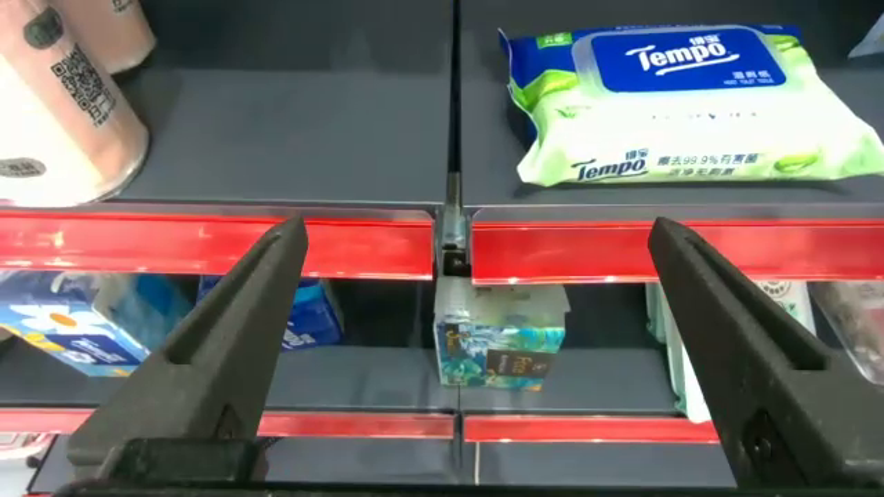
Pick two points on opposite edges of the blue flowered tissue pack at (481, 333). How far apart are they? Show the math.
True size ≈ 13.0 cm
Edges: (436, 330), (562, 340)
Size in the image = √((562 − 436)² + (340 − 330)²) = 126 px
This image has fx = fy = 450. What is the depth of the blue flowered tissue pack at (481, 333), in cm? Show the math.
Depth = focal length × true size ÷ size in the image = 450 × 13.0 ÷ 126 = 46.4 cm
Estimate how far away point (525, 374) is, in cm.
55.2
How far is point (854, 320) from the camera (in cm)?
52.0
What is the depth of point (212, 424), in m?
0.07
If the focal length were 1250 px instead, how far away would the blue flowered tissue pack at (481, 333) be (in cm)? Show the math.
Depth = focal length × true size ÷ size in the image = 1250 × 13.0 ÷ 126 = 129.0 cm
